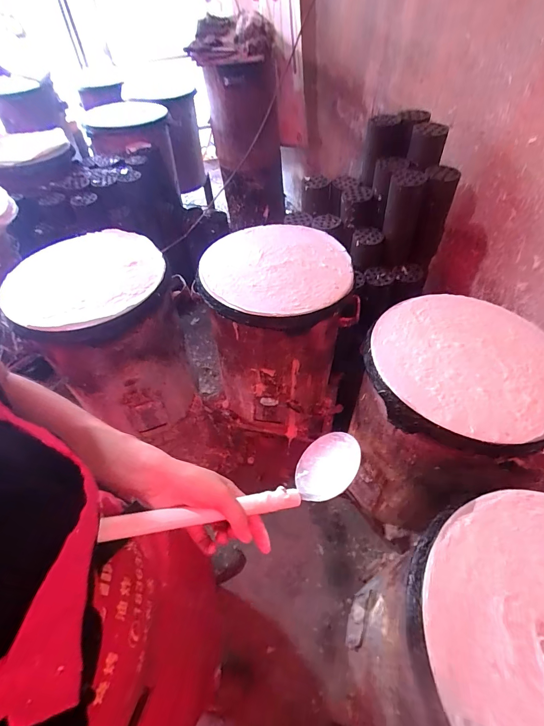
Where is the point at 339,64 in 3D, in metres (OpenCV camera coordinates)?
(0.254, -1.122, 1.315)

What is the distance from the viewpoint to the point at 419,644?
16.35 inches

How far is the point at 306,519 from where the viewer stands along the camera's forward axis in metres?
1.179

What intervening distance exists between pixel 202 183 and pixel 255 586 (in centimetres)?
213.9

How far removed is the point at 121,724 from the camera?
1.183 feet

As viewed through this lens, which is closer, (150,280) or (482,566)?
(482,566)

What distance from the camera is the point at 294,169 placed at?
1995mm

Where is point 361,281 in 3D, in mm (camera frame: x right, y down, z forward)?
(291, -265, 1138)

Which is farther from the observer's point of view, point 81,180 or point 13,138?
point 13,138

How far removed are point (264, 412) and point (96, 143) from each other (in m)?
1.409

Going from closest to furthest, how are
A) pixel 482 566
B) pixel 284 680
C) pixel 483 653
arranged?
pixel 483 653
pixel 482 566
pixel 284 680

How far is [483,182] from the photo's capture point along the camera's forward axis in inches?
42.58

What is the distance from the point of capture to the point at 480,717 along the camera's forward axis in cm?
36.1

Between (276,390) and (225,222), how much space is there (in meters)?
1.295

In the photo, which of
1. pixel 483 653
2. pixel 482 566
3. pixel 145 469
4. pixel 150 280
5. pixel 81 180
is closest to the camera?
pixel 145 469

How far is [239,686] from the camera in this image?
38.73 inches

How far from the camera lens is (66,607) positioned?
0.226 metres

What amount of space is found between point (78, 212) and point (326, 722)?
6.018 ft

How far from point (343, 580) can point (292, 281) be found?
3.158 feet

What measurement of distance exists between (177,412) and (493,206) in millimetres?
1215

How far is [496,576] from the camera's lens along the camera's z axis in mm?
441

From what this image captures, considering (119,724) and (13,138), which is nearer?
(119,724)

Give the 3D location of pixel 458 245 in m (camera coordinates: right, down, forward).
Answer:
(0.643, -0.406, 1.209)
